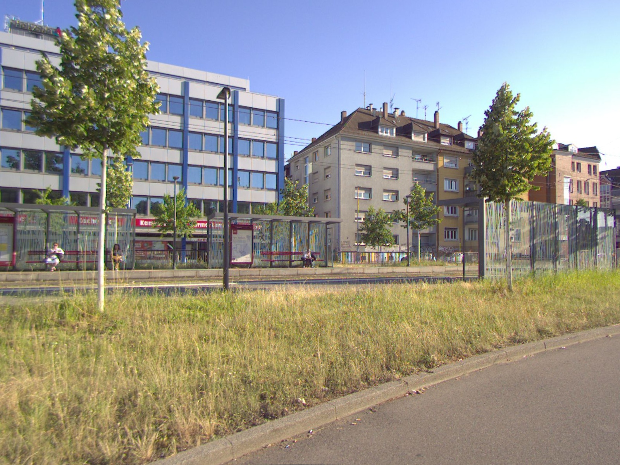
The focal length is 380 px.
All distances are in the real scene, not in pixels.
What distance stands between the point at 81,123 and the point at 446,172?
5361 cm

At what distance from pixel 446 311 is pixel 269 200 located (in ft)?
105

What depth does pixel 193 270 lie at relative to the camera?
17103mm

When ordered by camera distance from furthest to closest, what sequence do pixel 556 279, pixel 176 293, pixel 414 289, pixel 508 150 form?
pixel 556 279 → pixel 508 150 → pixel 414 289 → pixel 176 293

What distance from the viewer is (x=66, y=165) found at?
33703 millimetres

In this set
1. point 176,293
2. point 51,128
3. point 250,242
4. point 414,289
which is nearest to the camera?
point 51,128

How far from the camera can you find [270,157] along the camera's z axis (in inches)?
1673

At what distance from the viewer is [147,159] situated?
36854 mm

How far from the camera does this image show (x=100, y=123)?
19.2 feet

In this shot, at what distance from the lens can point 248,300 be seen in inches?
300

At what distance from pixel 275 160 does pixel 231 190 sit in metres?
6.16

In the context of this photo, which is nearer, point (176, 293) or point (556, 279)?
point (176, 293)

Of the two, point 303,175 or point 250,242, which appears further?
point 303,175

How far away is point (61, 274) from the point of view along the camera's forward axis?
14841 millimetres

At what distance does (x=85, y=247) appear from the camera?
1776 cm

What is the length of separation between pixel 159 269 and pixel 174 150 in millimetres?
24408

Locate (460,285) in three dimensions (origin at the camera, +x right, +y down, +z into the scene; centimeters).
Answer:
(391, 132, 1001)

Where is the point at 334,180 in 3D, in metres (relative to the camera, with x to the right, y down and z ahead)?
(2.96, -6.12, 47.07)

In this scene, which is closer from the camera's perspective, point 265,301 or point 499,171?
point 265,301

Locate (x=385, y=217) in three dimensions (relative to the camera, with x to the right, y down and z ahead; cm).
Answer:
(845, -163, 4286)

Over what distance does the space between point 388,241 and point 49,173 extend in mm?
33557

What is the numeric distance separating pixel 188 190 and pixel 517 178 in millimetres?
33291

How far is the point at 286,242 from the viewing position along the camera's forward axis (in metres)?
22.3
